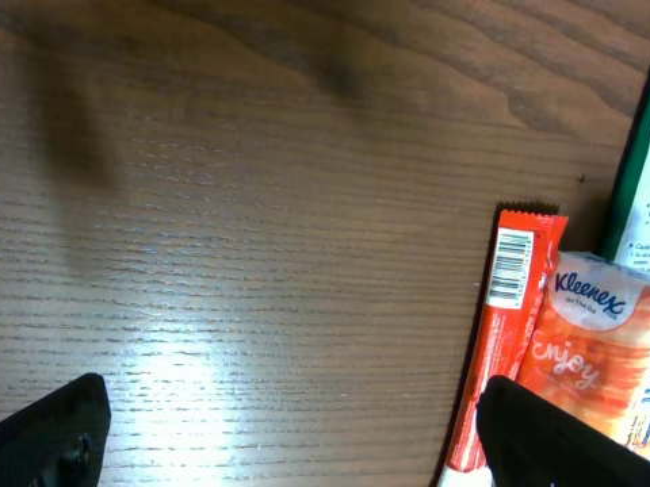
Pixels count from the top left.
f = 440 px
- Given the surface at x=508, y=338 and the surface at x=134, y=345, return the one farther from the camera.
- The surface at x=508, y=338
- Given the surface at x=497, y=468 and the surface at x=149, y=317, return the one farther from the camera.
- The surface at x=149, y=317
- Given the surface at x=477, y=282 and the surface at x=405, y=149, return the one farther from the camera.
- The surface at x=477, y=282
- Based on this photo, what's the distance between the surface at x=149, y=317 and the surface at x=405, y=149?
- About 11.0 cm
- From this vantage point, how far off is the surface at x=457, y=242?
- About 18.5 cm
